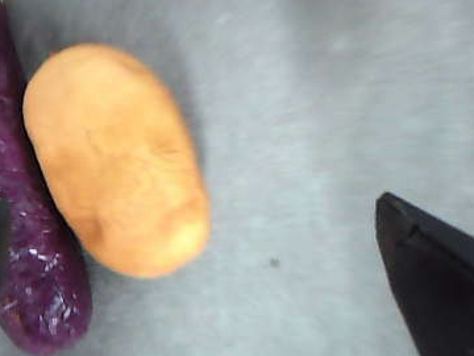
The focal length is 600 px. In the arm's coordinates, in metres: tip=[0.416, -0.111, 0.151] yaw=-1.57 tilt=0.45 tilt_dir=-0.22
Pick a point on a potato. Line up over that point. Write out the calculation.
Potato: pixel (108, 132)
Spot straight below the gripper: (170, 185)
Error right in the picture: about -0.023 m
Error up in the picture: about 0.020 m
Picture right, in the arm's axes = (cos(yaw), sin(yaw)) = (cos(-1.57), sin(-1.57)) = (0.001, -1.000)
Picture up, in the arm's axes = (-sin(yaw), cos(yaw)) = (1.000, 0.001)
Move = error right * picture right + error up * picture up = -0.023 * (0.001, -1.000) + 0.020 * (1.000, 0.001) = (0.020, 0.023) m
New position = tip + move = (0.416, -0.111) + (0.020, 0.023) = (0.436, -0.088) m
Length of the move = sqrt(0.020^2 + 0.023^2) = 0.030 m
Lined up already (within 0.02 m)? 0.030 >= 0.02, so no
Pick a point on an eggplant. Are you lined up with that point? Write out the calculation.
Eggplant: pixel (44, 307)
Spot straight below the gripper: (170, 185)
Error right in the picture: about -0.048 m
Error up in the picture: about -0.047 m
Picture right, in the arm's axes = (cos(yaw), sin(yaw)) = (cos(-1.57), sin(-1.57)) = (0.001, -1.000)
Picture up, in the arm's axes = (-sin(yaw), cos(yaw)) = (1.000, 0.001)
Move = error right * picture right + error up * picture up = -0.048 * (0.001, -1.000) + (-0.047) * (1.000, 0.001) = (-0.047, 0.048) m
New position = tip + move = (0.416, -0.111) + (-0.047, 0.048) = (0.369, -0.063) m
Length of the move = sqrt((-0.047)^2 + 0.048^2) = 0.067 m
Lined up (within 0.02 m)? 0.067 >= 0.02, so no
